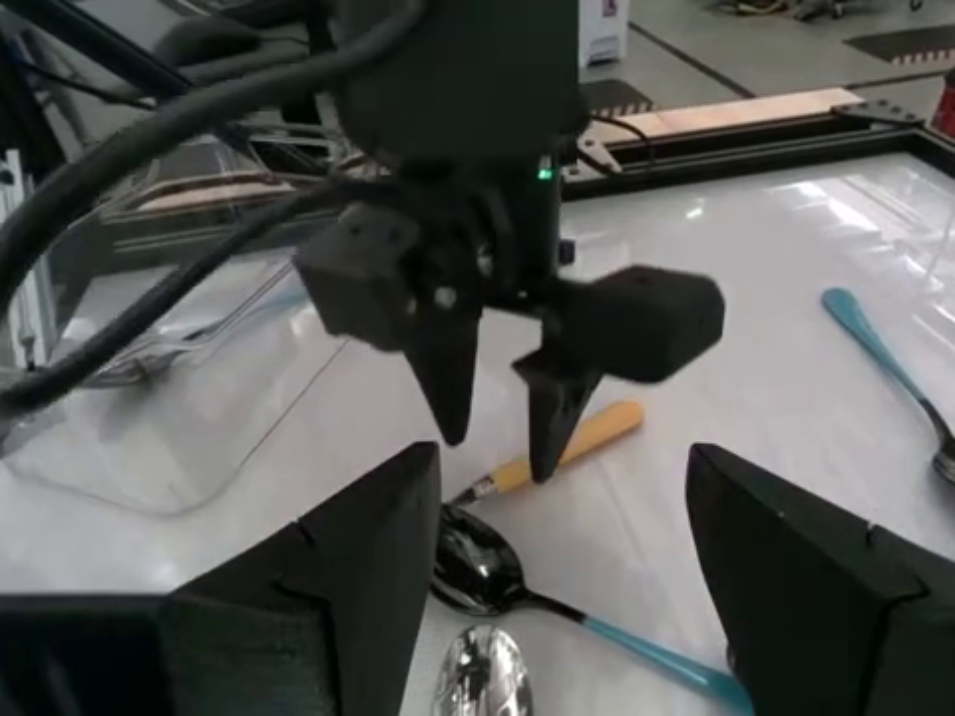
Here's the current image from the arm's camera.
Before grasping the blue handle at (840, 301), should you move the gripper right?
Yes.
how far is the blue handle at (840, 301) in front of gripper along the direction its pointing
Approx. 31.0 cm.
